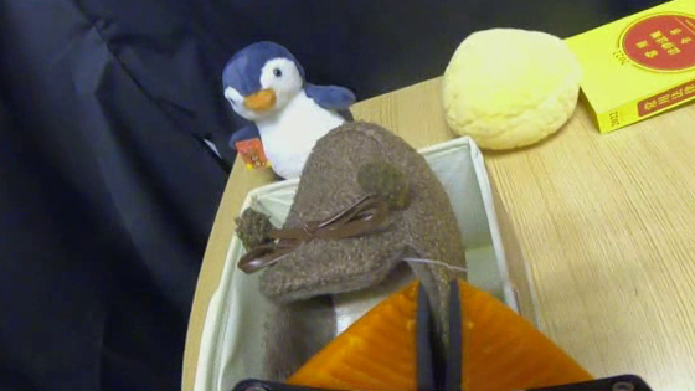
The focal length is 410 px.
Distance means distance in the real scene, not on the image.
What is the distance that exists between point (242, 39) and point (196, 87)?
0.603 feet

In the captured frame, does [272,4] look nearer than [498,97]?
No

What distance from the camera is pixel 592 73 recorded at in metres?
0.399

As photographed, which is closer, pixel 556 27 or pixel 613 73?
pixel 613 73

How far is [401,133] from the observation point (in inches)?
22.02

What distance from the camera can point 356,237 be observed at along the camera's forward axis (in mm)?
166

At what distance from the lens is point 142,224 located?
2.758 feet

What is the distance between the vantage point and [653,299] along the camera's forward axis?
0.264 m

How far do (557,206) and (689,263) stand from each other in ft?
0.498

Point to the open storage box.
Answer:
(482, 202)

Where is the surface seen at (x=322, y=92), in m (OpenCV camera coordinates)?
(-0.034, -0.142, 0.483)

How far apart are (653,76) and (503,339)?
42.6cm

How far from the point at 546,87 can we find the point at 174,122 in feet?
2.559

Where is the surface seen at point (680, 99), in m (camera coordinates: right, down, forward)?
(0.372, -0.108, 0.334)

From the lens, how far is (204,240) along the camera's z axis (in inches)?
37.76

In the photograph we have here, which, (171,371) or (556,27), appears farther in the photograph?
(171,371)

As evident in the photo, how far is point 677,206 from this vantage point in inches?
11.63

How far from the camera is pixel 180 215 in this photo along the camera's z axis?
90.8 centimetres
